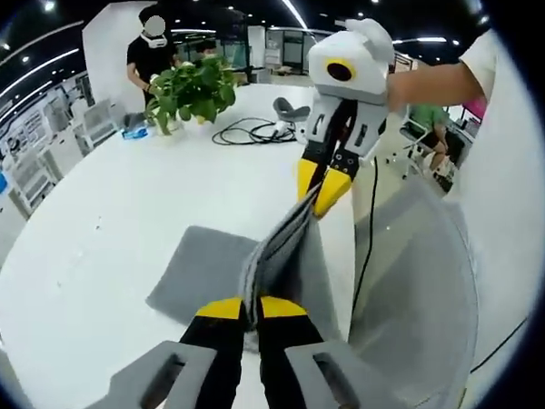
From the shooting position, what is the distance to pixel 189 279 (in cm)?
28.8

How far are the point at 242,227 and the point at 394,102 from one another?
0.333m

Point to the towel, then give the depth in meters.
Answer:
[208, 261], 0.316 meters

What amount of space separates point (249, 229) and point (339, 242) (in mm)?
180

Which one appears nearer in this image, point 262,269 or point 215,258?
point 262,269

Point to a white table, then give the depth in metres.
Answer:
(111, 197), 0.419 metres

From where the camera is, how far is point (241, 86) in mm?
1418

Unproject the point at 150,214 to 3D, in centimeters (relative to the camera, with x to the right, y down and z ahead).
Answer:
(-28.4, 2.1, 38.5)

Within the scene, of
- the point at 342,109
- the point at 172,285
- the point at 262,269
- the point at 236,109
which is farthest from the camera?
the point at 236,109

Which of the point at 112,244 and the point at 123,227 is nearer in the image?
the point at 112,244

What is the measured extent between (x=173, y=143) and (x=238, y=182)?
0.380 m

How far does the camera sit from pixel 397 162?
7.562 feet

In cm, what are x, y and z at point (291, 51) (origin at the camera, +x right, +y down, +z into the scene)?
(75.4, -532.8, 513.2)

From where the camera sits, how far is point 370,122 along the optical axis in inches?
6.26

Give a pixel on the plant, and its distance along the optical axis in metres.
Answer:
[193, 86], 0.526 metres

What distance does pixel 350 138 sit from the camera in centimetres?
17.0

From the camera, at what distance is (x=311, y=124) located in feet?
0.640

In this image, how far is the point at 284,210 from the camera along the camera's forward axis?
1.365ft

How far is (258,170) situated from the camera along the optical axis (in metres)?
0.517

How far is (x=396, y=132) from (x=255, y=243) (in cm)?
415.1
